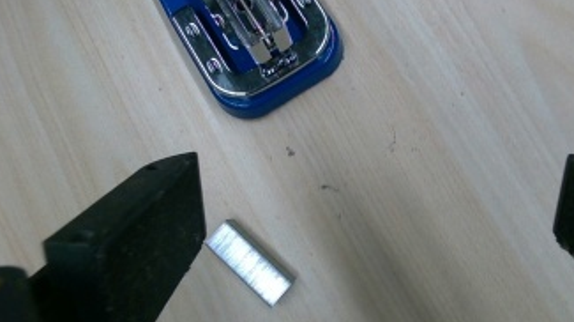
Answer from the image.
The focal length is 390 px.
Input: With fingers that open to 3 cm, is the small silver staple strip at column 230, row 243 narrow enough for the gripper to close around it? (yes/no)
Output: Yes
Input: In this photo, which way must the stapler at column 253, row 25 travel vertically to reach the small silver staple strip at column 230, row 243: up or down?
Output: Down
